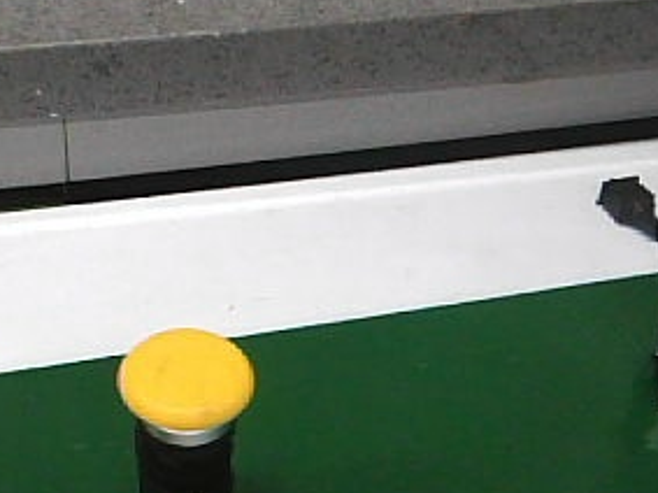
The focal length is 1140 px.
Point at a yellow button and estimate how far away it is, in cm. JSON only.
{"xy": [189, 380], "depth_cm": 30.2}
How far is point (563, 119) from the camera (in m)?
0.639
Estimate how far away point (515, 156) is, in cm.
63.9
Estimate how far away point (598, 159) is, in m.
0.639
